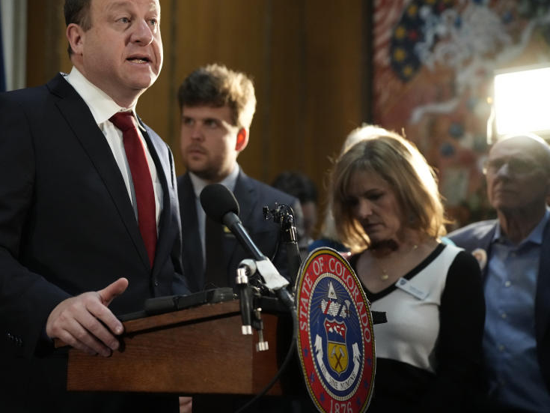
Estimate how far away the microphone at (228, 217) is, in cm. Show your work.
Edges: (207, 185), (274, 291)
Actual size parallel to the image plane: about 23.0 cm
Apparent size = sqrt((274 - 207)^2 + (291 - 185)^2) = 125 px
Focal length: about 830 px
Distance = focal length * actual size / apparent size = 830 * 23.0 / 125 = 152.7 cm
